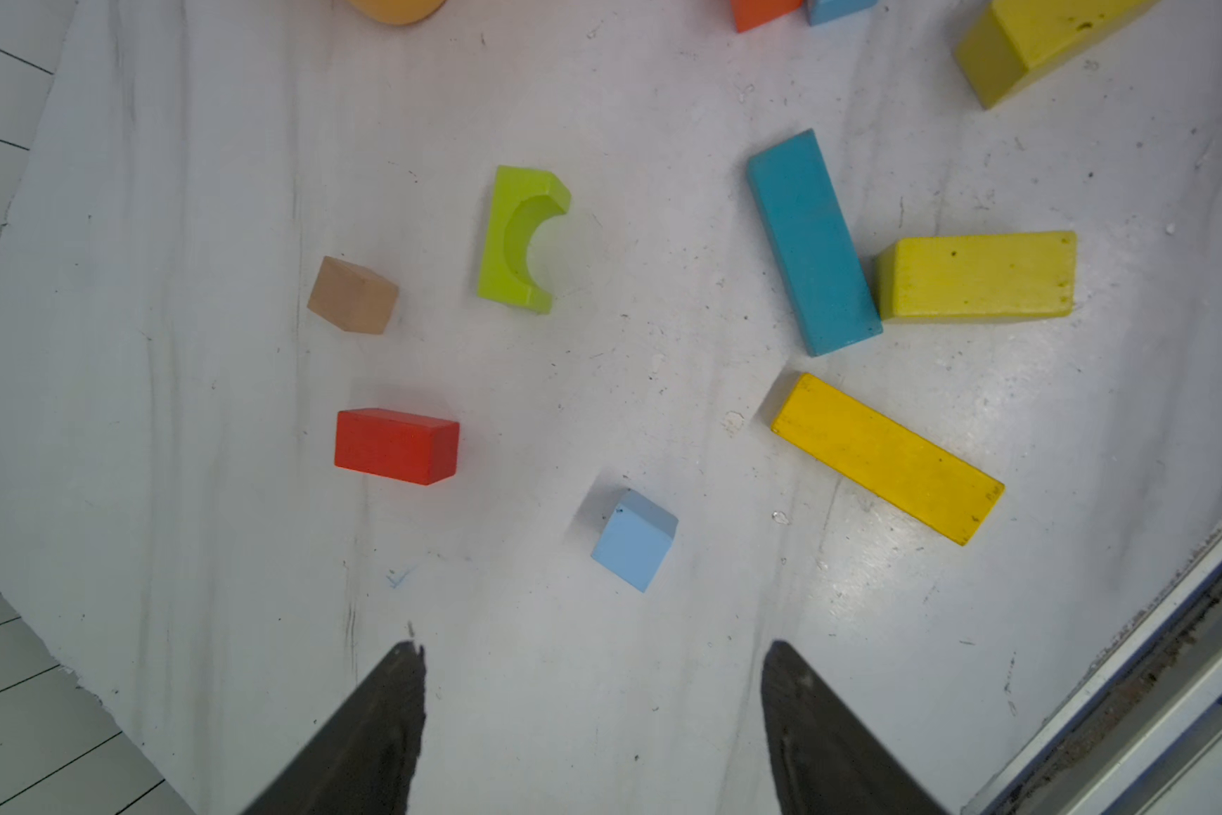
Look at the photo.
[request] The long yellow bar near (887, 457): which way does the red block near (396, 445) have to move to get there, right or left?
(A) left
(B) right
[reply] B
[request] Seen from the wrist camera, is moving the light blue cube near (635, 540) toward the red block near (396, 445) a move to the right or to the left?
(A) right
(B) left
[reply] B
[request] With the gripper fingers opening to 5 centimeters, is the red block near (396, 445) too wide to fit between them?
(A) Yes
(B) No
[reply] B
